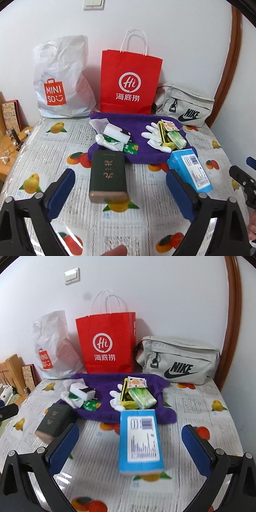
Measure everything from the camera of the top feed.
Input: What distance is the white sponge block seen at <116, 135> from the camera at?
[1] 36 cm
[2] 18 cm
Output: [1]
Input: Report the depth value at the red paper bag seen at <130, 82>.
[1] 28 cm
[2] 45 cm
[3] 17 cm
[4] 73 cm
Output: [2]
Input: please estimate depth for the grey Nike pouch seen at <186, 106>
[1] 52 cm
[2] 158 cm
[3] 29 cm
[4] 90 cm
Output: [1]
